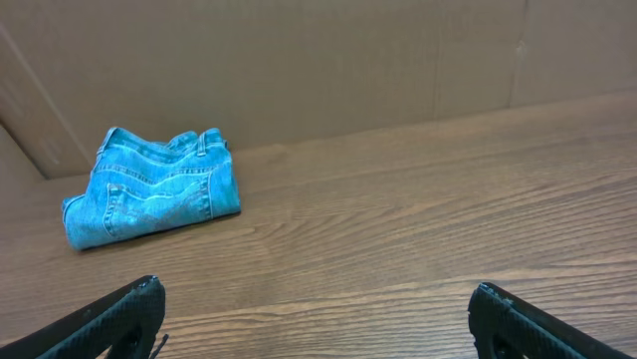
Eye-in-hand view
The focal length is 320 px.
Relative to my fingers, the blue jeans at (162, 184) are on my left.
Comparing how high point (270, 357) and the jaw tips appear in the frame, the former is lower.
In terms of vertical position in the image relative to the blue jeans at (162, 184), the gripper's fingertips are further down.
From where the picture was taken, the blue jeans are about 44.5cm away.
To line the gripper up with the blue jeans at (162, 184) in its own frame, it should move 21.6cm to the left and 12.9cm down.
